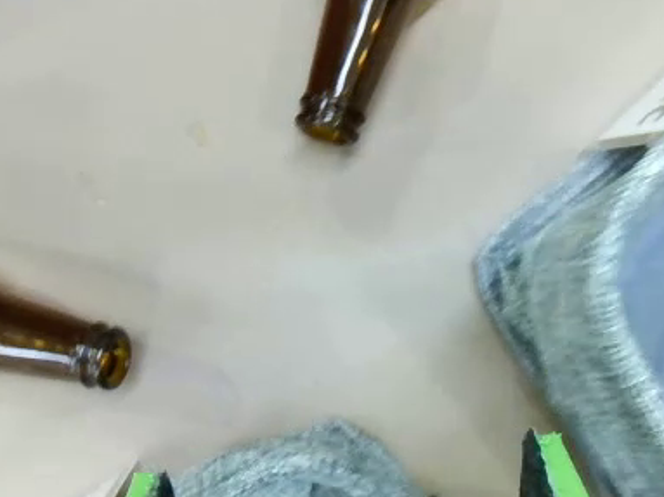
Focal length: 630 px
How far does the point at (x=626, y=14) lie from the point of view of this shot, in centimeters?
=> approx. 26.7 cm
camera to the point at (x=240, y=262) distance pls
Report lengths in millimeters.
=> approx. 270 mm
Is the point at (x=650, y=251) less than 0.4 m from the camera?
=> yes
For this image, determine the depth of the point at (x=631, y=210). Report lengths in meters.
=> approx. 0.135 m
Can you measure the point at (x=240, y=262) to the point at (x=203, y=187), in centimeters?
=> approx. 3.9 cm
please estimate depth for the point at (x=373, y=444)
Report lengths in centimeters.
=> approx. 19.2 cm
